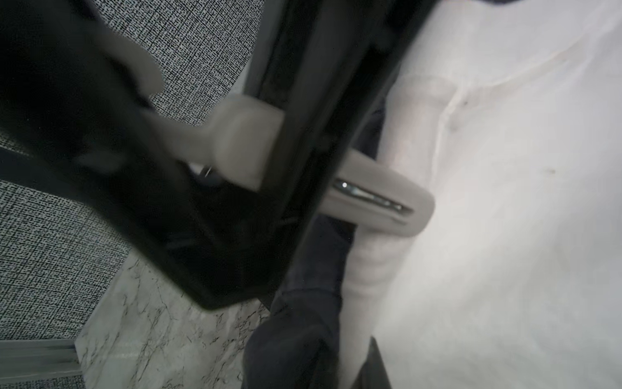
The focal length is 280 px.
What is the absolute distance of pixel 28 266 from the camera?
0.484 m

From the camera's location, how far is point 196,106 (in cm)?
53.6

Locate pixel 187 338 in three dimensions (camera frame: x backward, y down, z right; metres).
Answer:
(-0.363, 0.168, -0.151)

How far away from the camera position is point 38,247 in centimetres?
48.3

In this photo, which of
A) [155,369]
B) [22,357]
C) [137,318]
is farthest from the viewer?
[22,357]

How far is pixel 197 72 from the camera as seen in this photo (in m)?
0.520

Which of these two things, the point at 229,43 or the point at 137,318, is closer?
the point at 137,318

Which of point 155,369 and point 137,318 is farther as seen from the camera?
point 137,318

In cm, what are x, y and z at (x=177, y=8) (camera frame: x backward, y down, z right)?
(-47.5, -28.3, -21.2)

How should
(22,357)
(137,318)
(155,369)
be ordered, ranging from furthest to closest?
(22,357) → (137,318) → (155,369)

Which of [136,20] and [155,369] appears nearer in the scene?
[155,369]

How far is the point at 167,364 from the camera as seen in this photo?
365mm

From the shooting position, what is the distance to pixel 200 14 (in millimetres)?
494

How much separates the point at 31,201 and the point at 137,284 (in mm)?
191

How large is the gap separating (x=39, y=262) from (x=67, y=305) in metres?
0.087

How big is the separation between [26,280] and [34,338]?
0.334ft

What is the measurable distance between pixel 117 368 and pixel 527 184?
20.52 inches

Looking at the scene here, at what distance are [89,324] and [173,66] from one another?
0.419 metres

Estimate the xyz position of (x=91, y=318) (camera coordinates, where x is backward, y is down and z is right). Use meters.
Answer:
(-0.492, 0.188, -0.352)

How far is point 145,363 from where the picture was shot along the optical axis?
387 mm

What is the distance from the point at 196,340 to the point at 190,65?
1.365ft

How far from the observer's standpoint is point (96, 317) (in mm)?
484

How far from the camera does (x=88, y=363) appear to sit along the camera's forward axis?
17.78 inches
